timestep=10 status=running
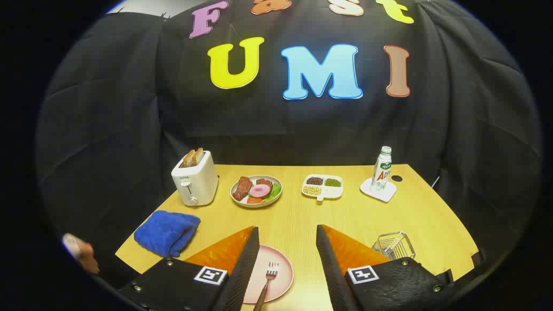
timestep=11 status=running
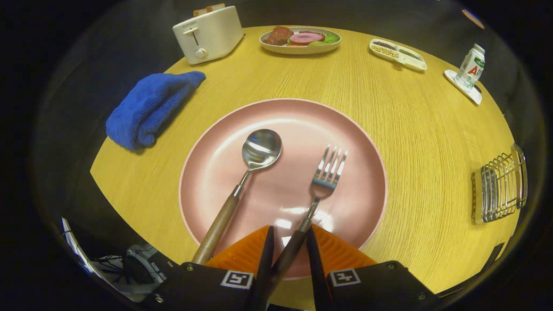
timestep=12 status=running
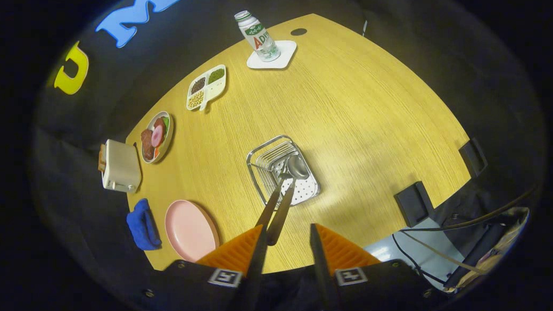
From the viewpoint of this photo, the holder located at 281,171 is 0.295 meters away.
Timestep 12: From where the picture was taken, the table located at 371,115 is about 0.282 meters away.
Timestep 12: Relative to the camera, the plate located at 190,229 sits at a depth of 0.367 meters.
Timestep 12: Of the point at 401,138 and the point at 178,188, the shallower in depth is the point at 401,138.
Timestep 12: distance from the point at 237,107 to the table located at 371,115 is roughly 0.313 meters
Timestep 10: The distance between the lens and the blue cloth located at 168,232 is 0.371 meters.
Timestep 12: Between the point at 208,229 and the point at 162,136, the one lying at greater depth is the point at 162,136.
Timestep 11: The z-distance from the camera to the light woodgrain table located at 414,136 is 0.180 meters.
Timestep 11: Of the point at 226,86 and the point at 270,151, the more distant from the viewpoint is the point at 226,86.
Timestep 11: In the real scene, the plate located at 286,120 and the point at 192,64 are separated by 0.349 meters, point to point.
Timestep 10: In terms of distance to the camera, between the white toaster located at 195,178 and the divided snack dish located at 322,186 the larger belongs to the divided snack dish.
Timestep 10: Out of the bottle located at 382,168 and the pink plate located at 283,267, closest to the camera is the pink plate.
